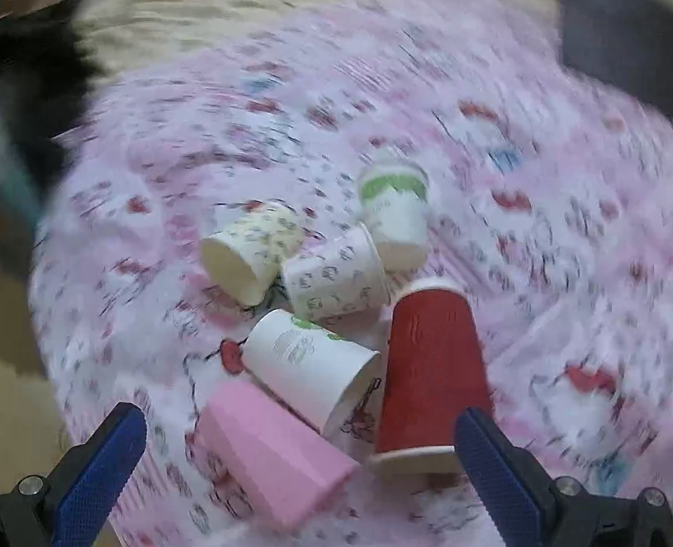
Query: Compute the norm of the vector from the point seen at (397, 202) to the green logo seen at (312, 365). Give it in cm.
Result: 16cm
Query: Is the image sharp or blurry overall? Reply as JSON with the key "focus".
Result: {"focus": "blurry"}
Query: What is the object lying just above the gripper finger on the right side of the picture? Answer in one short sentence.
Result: It is a red paper cup.
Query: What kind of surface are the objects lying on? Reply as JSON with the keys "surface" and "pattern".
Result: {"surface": "cloth", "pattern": "pale pink with a cartoon-like print"}
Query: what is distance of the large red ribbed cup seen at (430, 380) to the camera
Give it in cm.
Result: 21cm
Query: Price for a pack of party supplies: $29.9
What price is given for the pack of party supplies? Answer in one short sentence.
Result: The pack of party supplies costs $29.9.
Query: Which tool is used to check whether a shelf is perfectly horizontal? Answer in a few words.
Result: A spirit level
